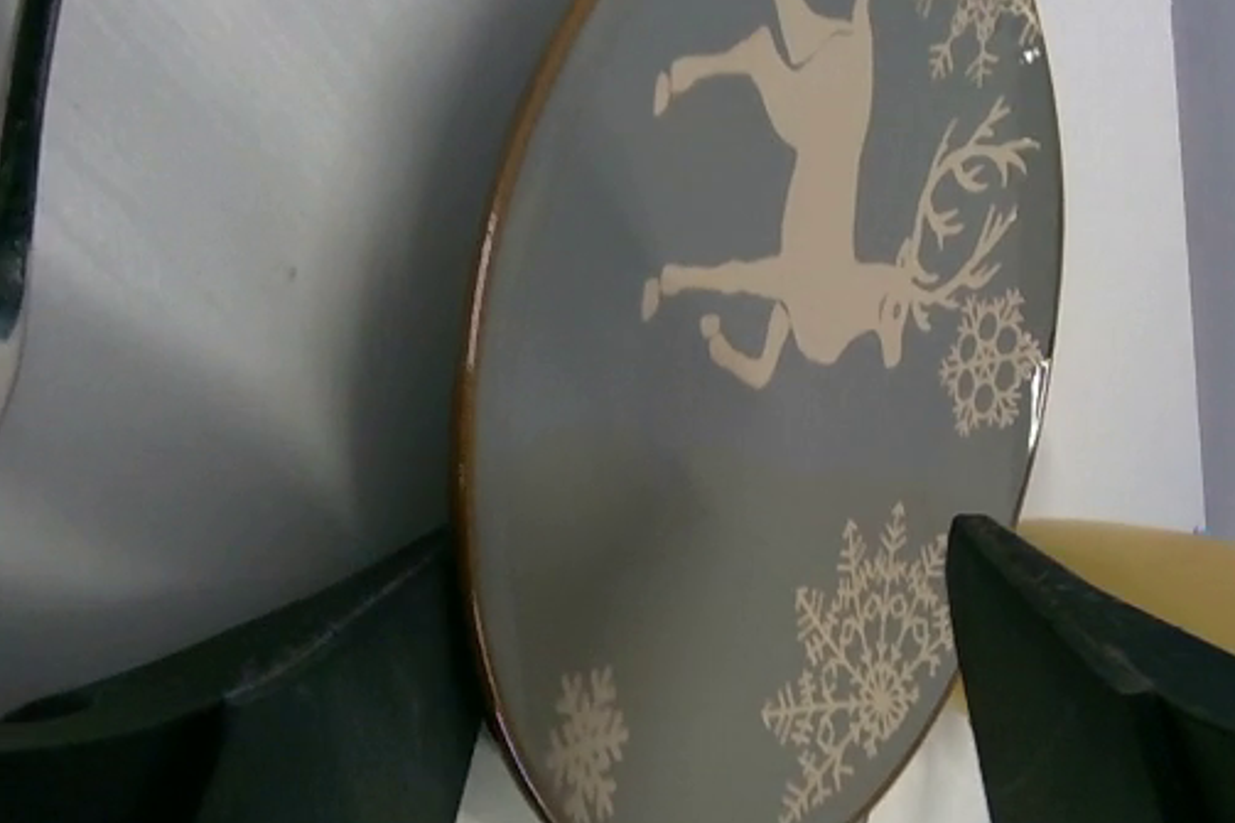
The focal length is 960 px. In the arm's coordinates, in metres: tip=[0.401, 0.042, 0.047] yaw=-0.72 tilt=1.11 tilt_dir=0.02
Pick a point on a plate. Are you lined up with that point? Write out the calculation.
Plate: pixel (767, 273)
Spot straight below the gripper: (622, 507)
Gap right in the image ≈ 0.044 m
Gap up in the image ≈ 0.036 m
Image right, in the arm's axes = (cos(yaw), sin(yaw)) = (cos(-0.72), sin(-0.72)) = (0.752, -0.659)
Image up, in the arm's axes = (-sin(yaw), cos(yaw)) = (0.659, 0.752)
Move = gap right × image right + gap up × image up = 0.044 × (0.752, -0.659) + 0.036 × (0.659, 0.752) = (0.057, -0.002) m
New position = tip + move = (0.401, 0.042) + (0.057, -0.002) = (0.458, 0.040) m
Length of the move = √(0.057² + (-0.002)²) = 0.057 m
Lined up (within 0.02 m)? 0.057 ≥ 0.02, so no
